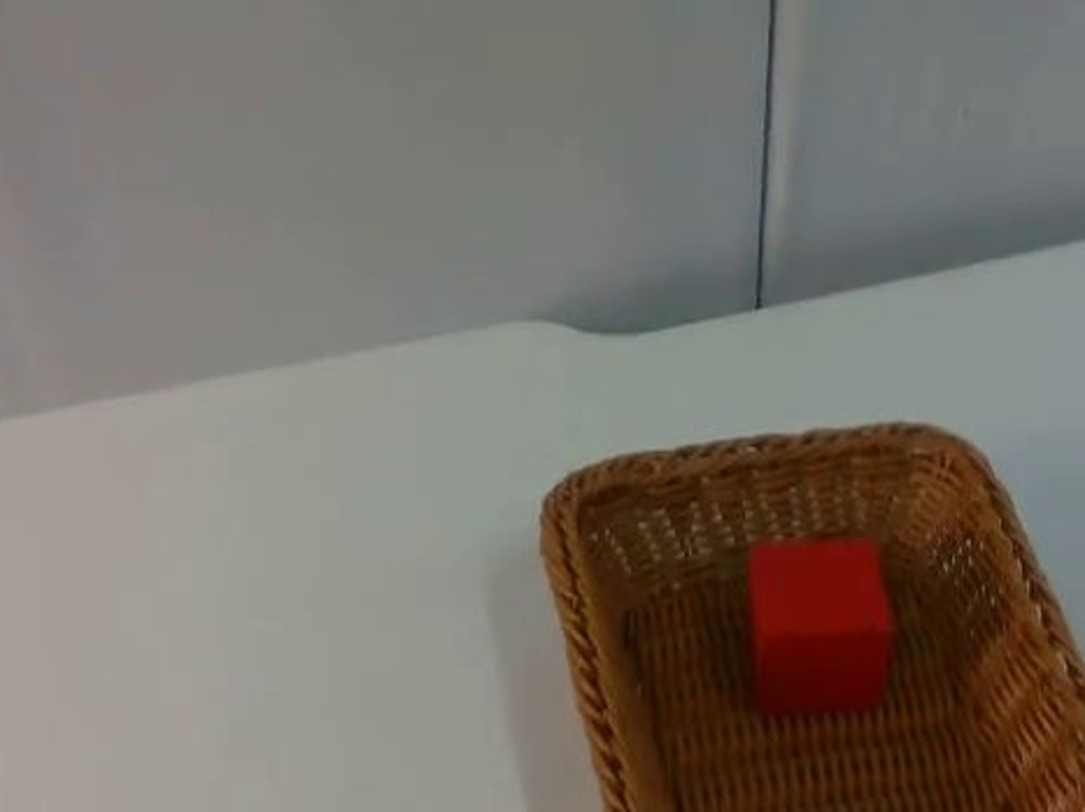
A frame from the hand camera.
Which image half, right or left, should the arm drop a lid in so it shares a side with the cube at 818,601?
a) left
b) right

b

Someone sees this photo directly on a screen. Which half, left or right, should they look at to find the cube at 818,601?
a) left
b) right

b

